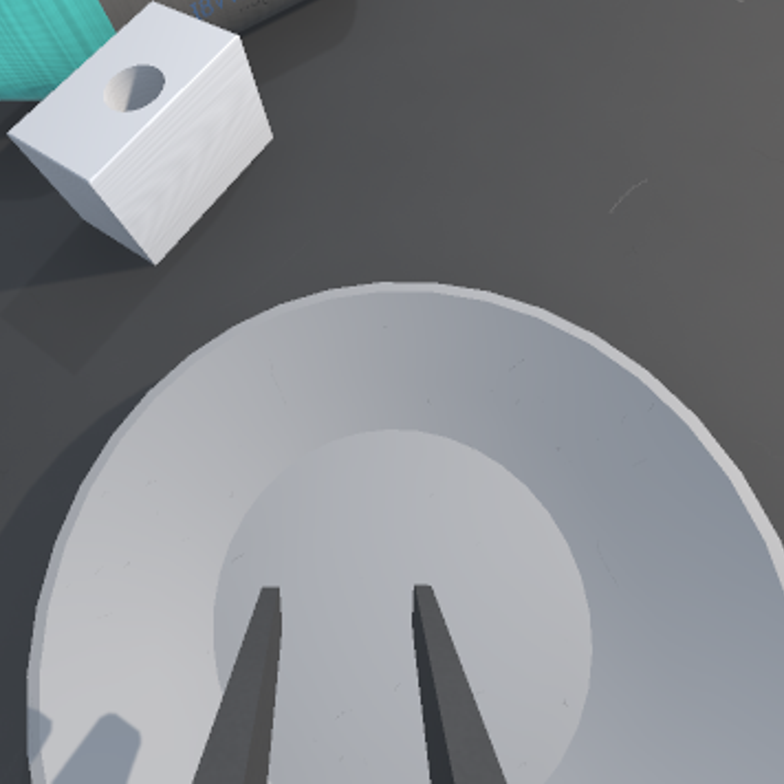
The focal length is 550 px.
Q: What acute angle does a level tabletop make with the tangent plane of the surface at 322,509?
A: 0°
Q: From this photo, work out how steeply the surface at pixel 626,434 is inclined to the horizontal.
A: 35°
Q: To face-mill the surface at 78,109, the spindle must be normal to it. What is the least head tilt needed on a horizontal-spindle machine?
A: 90°
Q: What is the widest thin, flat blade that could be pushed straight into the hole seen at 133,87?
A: 0.8 inches
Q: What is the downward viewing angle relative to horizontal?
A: 69°
